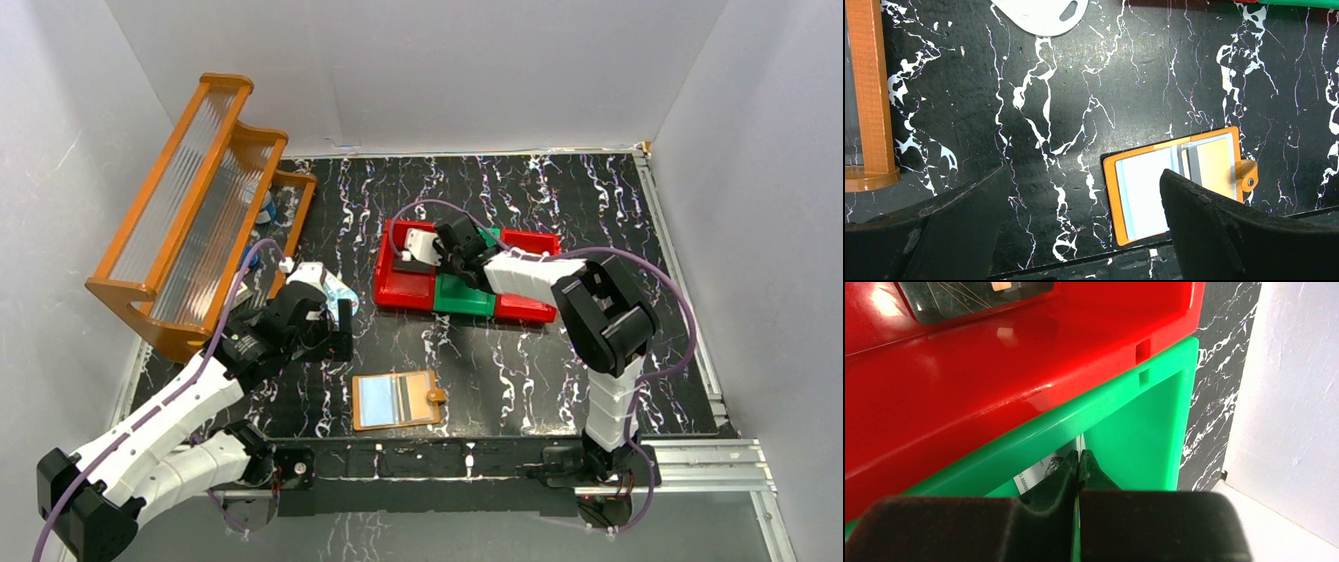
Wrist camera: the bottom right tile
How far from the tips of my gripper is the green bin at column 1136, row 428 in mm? 37 mm
